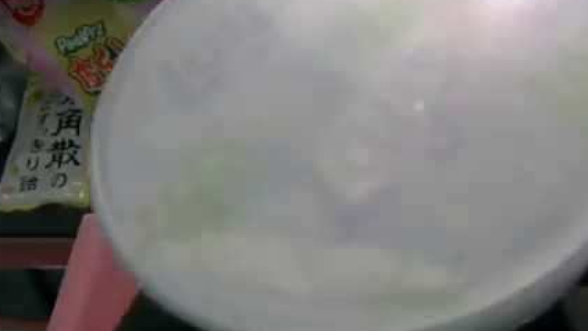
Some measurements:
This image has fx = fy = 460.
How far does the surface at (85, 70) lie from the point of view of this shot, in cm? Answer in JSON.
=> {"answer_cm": 37.1}
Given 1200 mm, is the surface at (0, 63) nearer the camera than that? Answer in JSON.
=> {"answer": true}
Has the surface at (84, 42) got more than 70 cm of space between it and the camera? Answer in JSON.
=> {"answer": false}
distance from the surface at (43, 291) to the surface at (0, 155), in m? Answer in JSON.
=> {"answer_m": 0.539}
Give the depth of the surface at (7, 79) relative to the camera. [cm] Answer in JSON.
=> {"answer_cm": 61.5}
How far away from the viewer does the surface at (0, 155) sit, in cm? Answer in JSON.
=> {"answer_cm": 57.6}
